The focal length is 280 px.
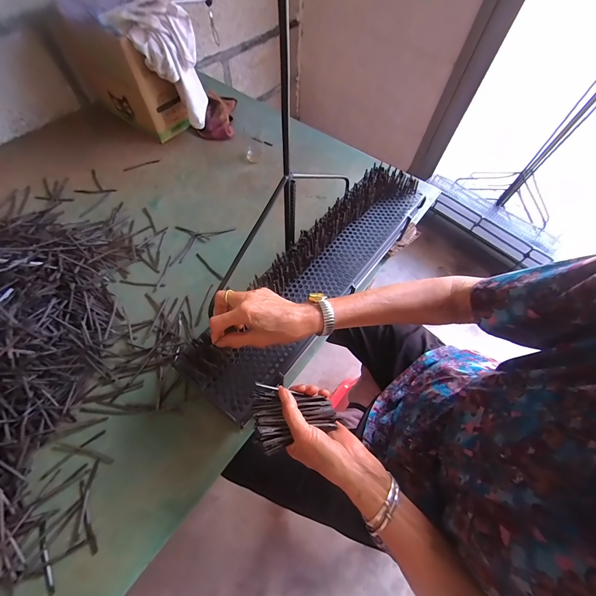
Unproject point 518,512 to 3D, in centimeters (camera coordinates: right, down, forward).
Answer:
(18.1, 17.7, 22.7)

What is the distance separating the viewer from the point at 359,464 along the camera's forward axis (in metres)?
0.31

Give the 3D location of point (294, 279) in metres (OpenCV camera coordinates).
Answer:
(-0.007, -0.034, 0.514)

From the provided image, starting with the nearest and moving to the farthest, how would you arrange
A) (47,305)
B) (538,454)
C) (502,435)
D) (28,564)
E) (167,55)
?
(538,454), (502,435), (28,564), (47,305), (167,55)

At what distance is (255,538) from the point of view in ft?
2.90

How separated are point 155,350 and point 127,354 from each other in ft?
0.16

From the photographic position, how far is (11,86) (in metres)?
0.76

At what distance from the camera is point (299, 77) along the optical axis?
5.796ft

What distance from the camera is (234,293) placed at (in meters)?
0.39

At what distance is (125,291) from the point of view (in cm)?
58.2

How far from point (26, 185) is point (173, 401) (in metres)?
0.74

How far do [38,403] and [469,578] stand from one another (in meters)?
0.63

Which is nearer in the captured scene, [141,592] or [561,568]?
[561,568]

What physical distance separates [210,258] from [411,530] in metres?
0.58

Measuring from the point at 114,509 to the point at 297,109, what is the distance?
2364mm

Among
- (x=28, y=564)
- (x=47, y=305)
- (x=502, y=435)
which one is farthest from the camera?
(x=47, y=305)

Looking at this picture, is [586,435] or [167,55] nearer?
[586,435]

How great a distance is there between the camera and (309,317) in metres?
0.36

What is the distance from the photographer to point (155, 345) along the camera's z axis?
20.57 inches

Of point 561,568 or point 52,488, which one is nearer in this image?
point 561,568

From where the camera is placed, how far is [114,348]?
1.691 feet

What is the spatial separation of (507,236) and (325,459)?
1.37 meters

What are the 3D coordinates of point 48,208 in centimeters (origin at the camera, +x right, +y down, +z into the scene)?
(-61.7, -22.2, 68.5)
